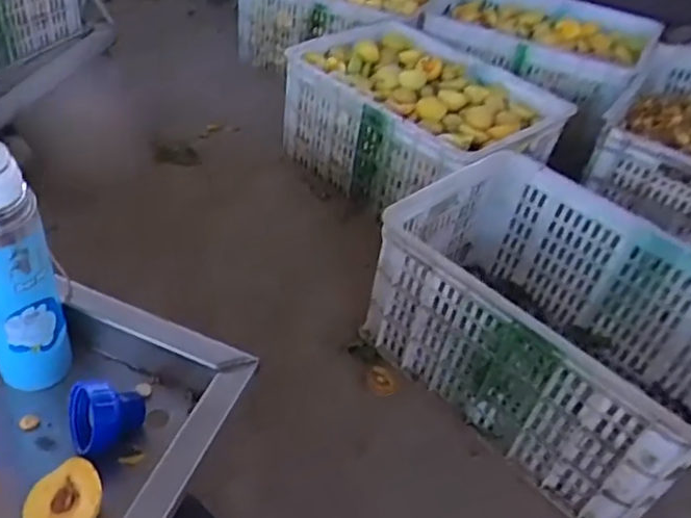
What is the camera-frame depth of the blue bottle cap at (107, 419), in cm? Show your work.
Opposite edges: (67, 414), (146, 414)
Actual span parallel to the image plane ≈ 6.6 cm
Span in the image = 146 − 67 = 79 px
Focal length ≈ 650 px
Distance from the camera = focal length × actual span ÷ span in the image = 650 × 6.6 ÷ 79 = 54.3 cm
